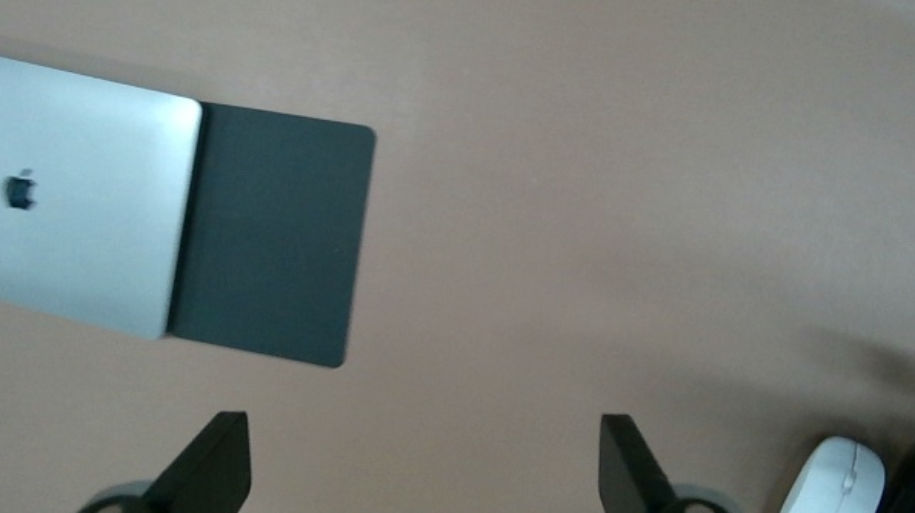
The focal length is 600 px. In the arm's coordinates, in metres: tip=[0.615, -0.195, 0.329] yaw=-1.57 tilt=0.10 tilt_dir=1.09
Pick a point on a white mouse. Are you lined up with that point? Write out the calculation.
White mouse: at (837, 489)
Going straight down, the gripper lands at: (485, 278)
Gap right in the image ≈ 0.271 m
Gap up in the image ≈ -0.164 m
Image right, in the arm's axes = (cos(yaw), sin(yaw)) = (cos(-1.57), sin(-1.57)) = (0.001, -1.000)
Image up, in the arm's axes = (-sin(yaw), cos(yaw)) = (1.000, 0.001)
Move = gap right × image right + gap up × image up = 0.271 × (0.001, -1.000) + (-0.164) × (1.000, 0.001) = (-0.164, -0.271) m
Target = tip + move = (0.615, -0.195) + (-0.164, -0.271) = (0.451, -0.466) m
Length of the move = √((-0.164)² + (-0.271)²) = 0.317 m
Lined up (within 0.02 m)? 0.317 ≥ 0.02, so no
